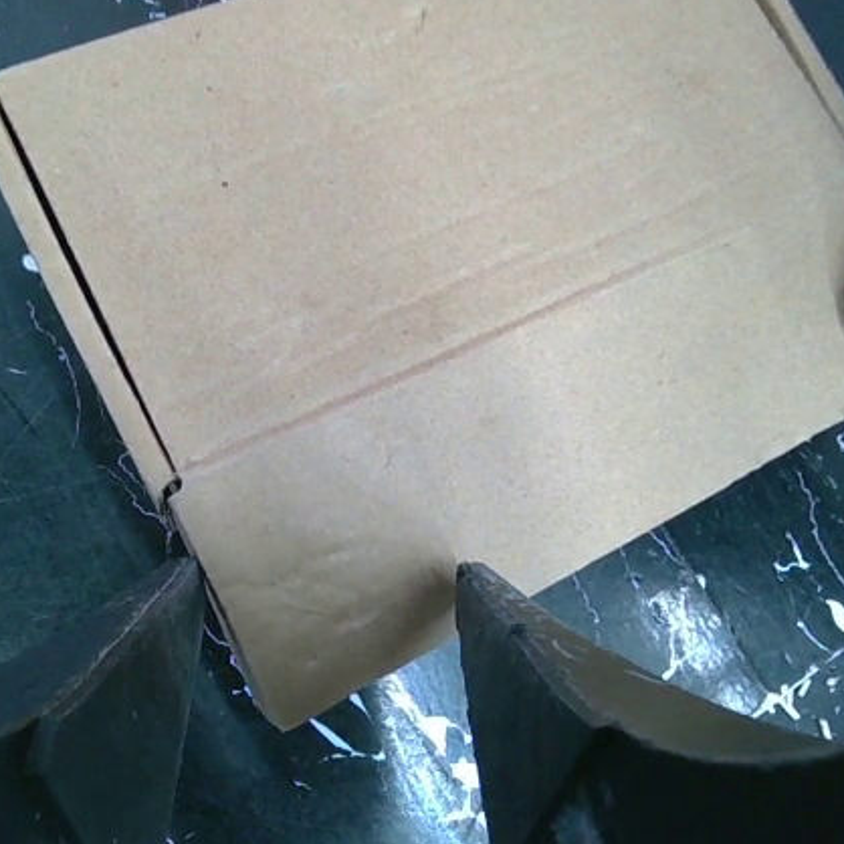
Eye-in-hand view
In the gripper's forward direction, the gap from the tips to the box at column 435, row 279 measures 2.0 in.
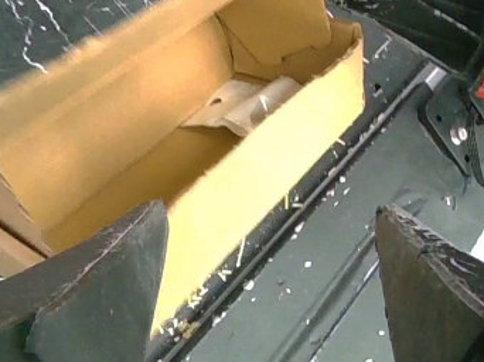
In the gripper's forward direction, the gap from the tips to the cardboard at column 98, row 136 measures 4.0 in.
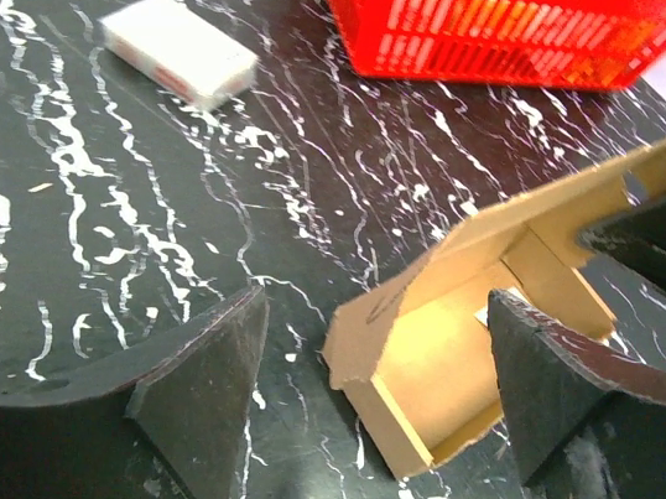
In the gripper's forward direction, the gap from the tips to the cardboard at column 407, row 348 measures 3.0 in.
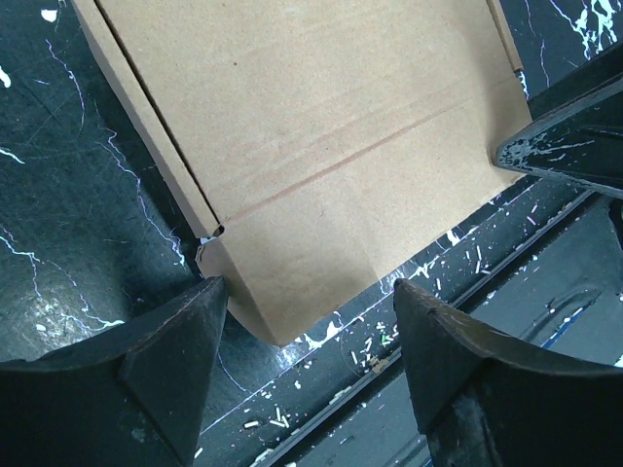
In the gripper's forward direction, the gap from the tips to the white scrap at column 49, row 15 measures 3.7 in.
